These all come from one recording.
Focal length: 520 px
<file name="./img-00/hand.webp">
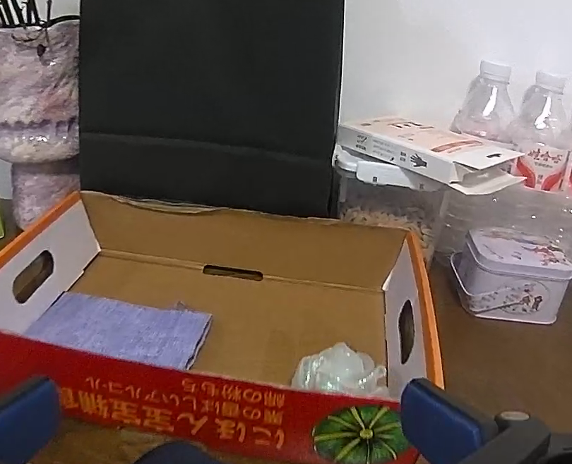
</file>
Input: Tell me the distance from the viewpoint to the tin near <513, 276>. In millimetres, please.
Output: The tin near <513, 276> sits 455 millimeters from the camera.
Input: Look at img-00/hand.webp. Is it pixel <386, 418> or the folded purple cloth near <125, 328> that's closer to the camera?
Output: Depth-wise, of pixel <386, 418> and the folded purple cloth near <125, 328>, the nearer is pixel <386, 418>.
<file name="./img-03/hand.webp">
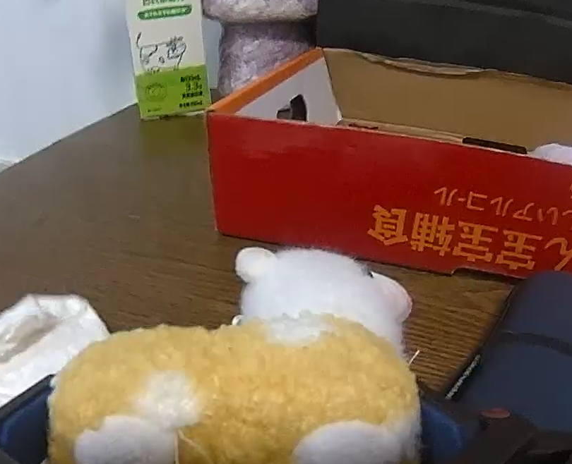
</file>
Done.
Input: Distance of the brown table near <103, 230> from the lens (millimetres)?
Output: The distance from the camera to the brown table near <103, 230> is 303 millimeters.
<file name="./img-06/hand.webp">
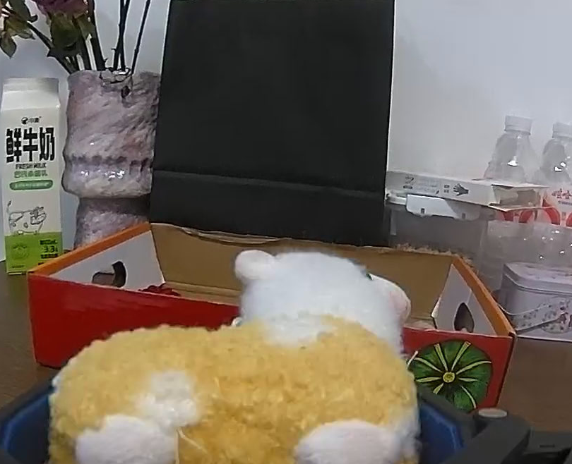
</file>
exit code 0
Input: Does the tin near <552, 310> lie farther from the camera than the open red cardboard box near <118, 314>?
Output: Yep.
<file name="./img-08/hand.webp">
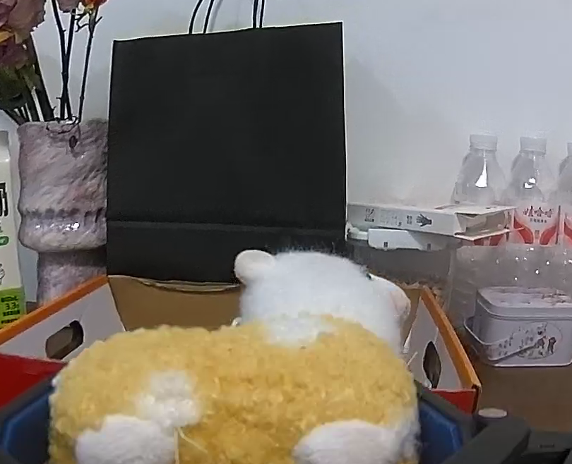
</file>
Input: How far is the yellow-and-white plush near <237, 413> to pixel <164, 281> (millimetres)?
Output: Going straight from the yellow-and-white plush near <237, 413> to pixel <164, 281> covers 445 millimeters.
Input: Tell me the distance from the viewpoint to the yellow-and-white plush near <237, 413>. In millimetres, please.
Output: Seen from the camera, the yellow-and-white plush near <237, 413> lies at a depth of 94 millimeters.
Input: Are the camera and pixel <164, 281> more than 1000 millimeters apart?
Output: Nope.
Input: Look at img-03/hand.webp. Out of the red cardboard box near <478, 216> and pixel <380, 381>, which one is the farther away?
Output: Comparing how far the red cardboard box near <478, 216> and pixel <380, 381> are from the camera, the farther is the red cardboard box near <478, 216>.
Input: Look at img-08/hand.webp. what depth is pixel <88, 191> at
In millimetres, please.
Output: Pixel <88, 191> sits 546 millimeters from the camera.
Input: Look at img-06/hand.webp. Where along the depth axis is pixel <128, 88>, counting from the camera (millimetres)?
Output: The photo places pixel <128, 88> at a depth of 548 millimeters.
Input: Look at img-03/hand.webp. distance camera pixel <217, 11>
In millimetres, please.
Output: Pixel <217, 11> has a depth from the camera of 467 millimeters.
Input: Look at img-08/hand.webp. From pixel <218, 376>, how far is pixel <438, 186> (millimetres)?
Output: The distance separating pixel <218, 376> and pixel <438, 186> is roughly 542 millimeters.
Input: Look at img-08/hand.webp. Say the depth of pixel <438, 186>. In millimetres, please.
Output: From where the picture was taken, pixel <438, 186> is about 600 millimeters away.
